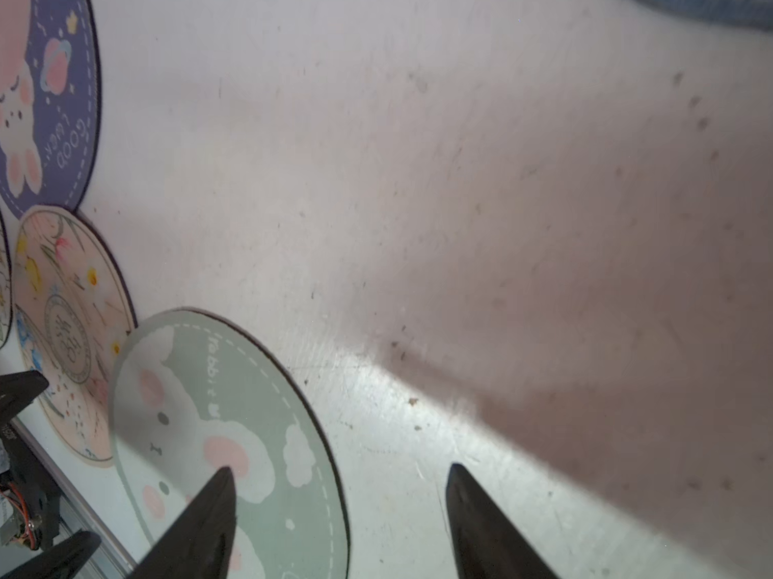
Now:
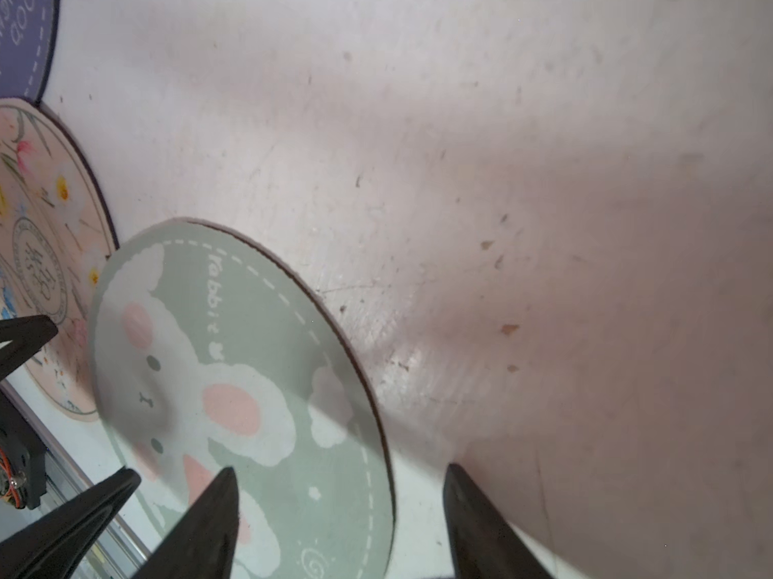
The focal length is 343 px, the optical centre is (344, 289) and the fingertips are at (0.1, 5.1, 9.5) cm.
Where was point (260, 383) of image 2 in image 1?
[247, 436]
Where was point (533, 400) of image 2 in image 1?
[432, 450]
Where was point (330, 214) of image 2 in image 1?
[295, 314]
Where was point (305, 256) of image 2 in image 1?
[279, 342]
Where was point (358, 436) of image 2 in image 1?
[320, 478]
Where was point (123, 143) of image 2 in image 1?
[143, 248]
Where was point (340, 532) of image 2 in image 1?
[309, 556]
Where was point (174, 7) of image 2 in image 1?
[185, 162]
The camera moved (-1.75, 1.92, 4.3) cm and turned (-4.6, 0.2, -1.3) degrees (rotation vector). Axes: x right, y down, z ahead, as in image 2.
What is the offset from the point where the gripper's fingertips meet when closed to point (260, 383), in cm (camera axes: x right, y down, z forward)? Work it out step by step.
Match in image 1: (247, 436)
Lens distortion: small, but non-square pixels can throw off triangulation
Depth ≈ 13.3 cm
Right of the camera ≈ -3.3 cm
Down from the camera ≈ 3.4 cm
Offset = (right, down, depth) − fingertips = (-3.3, 3.4, 13.3) − (0.1, 5.1, 9.5) = (-3.4, -1.7, 3.8) cm
If I closed now, would that point be between the fingertips? no
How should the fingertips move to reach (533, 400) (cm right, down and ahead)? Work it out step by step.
Match in image 1: (432, 450)
Lens distortion: small
Corrected for the turn = (432, 450) rotated by (4.6, -0.2, 1.3) degrees = (425, 419)
Disparity in x = 425 − 533 = -108 px
Pixels from centre = 425 − 344 = 81 px
Depth = (focal length × move right − pixels from centre × move ahead) ÷ disparity = (343 × (-1.75) − 81 × 4.3) ÷ (-108) = (-600.25 − 348.3) ÷ (-108) = -948.55 ÷ (-108) = 8.8 cm
Right of the camera ≈ 4.9 cm
Down from the camera ≈ 2.6 cm
Offset = (right, down, depth) − fingertips = (4.9, 2.6, 8.8) − (0.1, 5.1, 9.5) = (4.8, -2.5, -0.7) cm
If I closed now, would that point be between the fingertips? no
